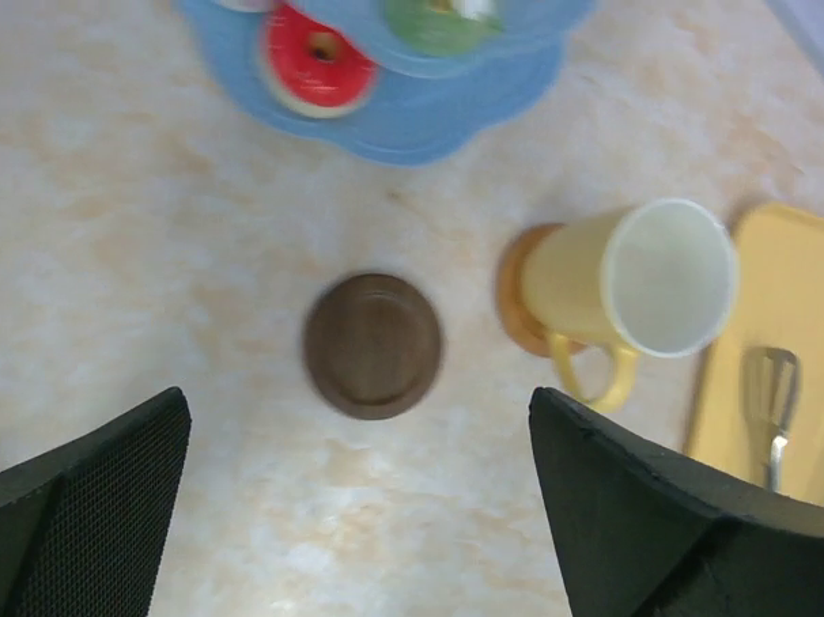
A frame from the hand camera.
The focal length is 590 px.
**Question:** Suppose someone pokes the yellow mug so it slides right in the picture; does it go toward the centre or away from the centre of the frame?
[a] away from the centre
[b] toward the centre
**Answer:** a

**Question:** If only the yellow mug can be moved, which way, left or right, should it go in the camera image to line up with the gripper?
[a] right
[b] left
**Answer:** b

